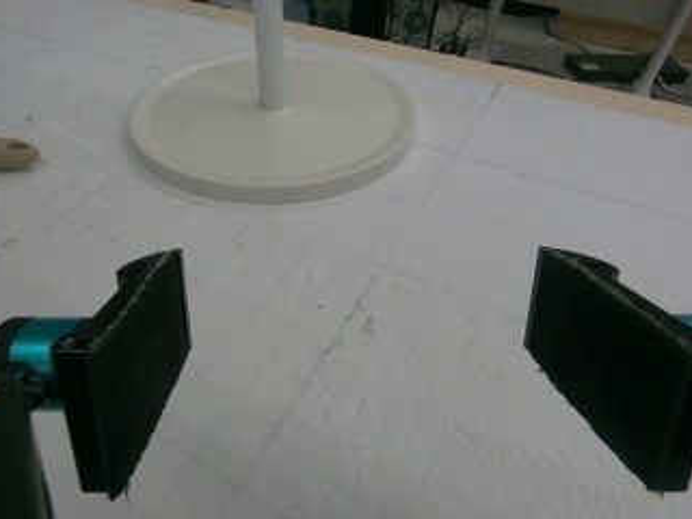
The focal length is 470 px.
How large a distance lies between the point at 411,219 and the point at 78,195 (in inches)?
7.91

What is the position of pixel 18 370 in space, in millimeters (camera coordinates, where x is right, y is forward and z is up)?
(-49, 67, -17)

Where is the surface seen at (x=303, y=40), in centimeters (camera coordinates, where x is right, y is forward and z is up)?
(-4.3, 47.6, 22.4)

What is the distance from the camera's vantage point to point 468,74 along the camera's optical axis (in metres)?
0.446

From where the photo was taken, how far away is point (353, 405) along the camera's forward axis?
0.190 meters

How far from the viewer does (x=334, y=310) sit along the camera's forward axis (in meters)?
0.224

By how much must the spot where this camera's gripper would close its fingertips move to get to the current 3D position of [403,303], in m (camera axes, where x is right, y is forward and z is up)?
(0.027, 0.117, -0.013)

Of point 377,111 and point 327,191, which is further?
point 377,111

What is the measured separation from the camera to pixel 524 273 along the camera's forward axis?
251 millimetres

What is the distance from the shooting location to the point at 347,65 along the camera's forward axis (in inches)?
15.67

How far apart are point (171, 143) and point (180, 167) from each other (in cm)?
2.9

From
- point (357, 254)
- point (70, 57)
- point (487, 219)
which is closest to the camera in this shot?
point (357, 254)

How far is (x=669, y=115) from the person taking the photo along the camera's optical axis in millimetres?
389

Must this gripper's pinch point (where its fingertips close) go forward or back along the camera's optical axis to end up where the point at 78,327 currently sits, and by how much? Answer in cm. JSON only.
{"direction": "back", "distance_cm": 4.0}

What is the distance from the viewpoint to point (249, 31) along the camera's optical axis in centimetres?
48.3

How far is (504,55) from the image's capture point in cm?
216.1

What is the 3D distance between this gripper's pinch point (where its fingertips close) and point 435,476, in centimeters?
9.8

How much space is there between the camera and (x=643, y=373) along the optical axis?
0.075 meters

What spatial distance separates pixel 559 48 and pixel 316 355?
2.487 metres

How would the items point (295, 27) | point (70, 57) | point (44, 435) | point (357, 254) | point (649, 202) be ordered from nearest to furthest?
1. point (44, 435)
2. point (357, 254)
3. point (649, 202)
4. point (70, 57)
5. point (295, 27)

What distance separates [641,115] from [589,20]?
227.2 cm

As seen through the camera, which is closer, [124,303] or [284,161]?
[124,303]

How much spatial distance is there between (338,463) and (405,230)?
0.138 m

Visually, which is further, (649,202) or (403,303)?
(649,202)

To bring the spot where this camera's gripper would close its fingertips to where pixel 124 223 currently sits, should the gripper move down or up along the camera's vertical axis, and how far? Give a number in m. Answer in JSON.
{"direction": "up", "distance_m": 0.029}

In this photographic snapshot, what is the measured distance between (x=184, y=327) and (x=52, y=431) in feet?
0.393

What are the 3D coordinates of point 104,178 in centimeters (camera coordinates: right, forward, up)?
(-15.3, 28.6, 5.2)
